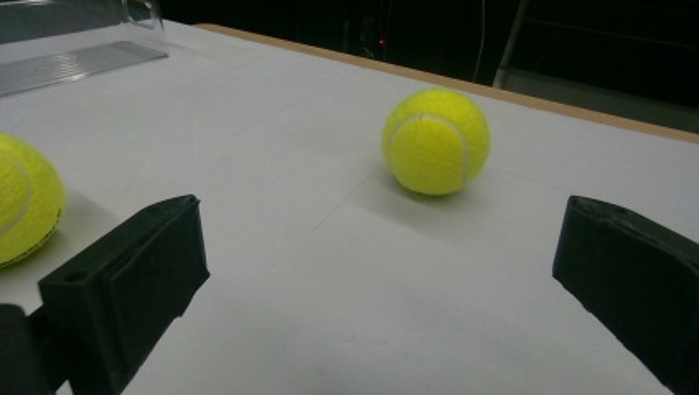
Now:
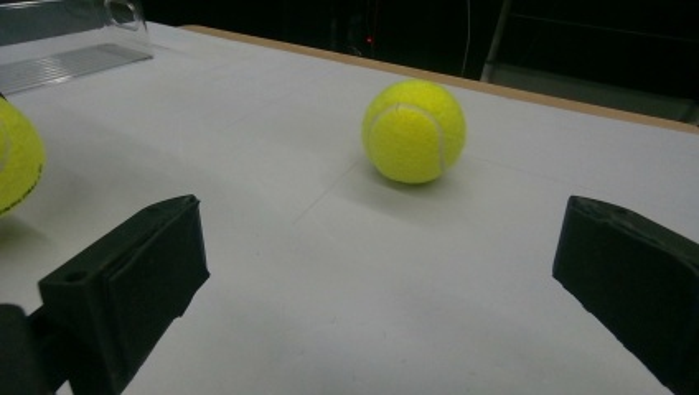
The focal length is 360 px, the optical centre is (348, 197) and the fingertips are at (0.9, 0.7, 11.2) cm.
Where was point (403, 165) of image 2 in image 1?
[424, 176]
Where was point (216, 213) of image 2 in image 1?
[230, 220]
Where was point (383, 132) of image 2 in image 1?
[405, 142]
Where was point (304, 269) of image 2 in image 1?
[319, 280]
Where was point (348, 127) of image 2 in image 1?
[365, 134]
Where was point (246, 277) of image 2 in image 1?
[257, 285]
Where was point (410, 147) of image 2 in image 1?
[433, 158]
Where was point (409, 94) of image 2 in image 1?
[434, 104]
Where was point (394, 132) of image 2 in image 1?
[417, 142]
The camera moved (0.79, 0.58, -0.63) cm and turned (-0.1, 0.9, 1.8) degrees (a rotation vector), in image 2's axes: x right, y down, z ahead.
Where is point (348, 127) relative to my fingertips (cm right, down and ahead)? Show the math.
Same point in image 1: (365, 134)
Lens distortion: small
Without the rotation = (365, 134) rotated by (0.1, -0.9, -1.8) degrees = (357, 133)
Parallax in x = 357 - 348 = 9 px, too small to triangulate
Depth ≈ 31.0 cm
Right of the camera = (x - centre x) * depth / focal length = (348 - 348) * 31.0 / 360 = 0.0 cm
Down from the camera = (y - centre y) * depth / focal length = (127 - 197) * 31.0 / 360 = -6.0 cm
Offset = (right, down, depth) - fingertips = (0.0, -6.0, 31.0) - (0.9, 0.7, 11.2) = (-0.9, -6.7, 19.8) cm
Between the fingers? no
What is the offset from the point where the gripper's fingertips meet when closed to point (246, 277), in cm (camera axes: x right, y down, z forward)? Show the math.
Same point in image 1: (257, 285)
Lens distortion: small, but there's too little parallax to triangulate reliably
Depth ≈ 17.6 cm
Right of the camera = (x - centre x) * depth / focal length = (246 - 348) * 17.6 / 360 = -5.0 cm
Down from the camera = (y - centre y) * depth / focal length = (277 - 197) * 17.6 / 360 = 3.9 cm
Offset = (right, down, depth) - fingertips = (-5.0, 3.9, 17.6) - (0.9, 0.7, 11.2) = (-5.9, 3.2, 6.4) cm
Between the fingers? no
